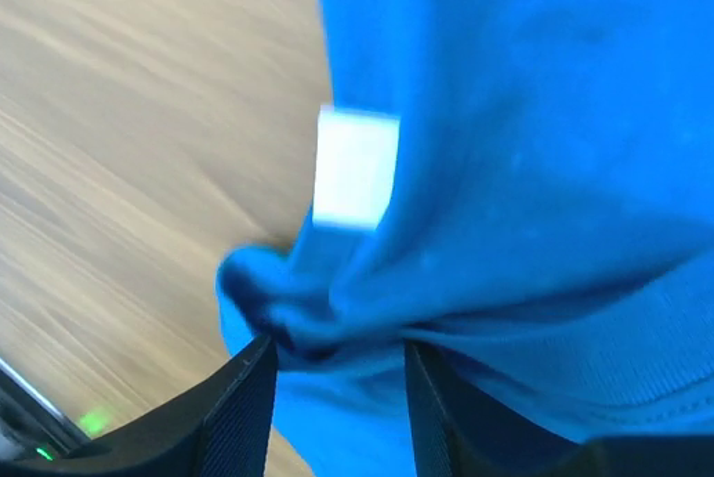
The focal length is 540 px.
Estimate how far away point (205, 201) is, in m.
0.18
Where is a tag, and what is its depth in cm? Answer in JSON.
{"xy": [358, 143], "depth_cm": 12.1}
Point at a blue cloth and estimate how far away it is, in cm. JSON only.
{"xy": [587, 230], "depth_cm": 10.7}
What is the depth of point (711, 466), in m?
0.03
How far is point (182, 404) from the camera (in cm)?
9.7
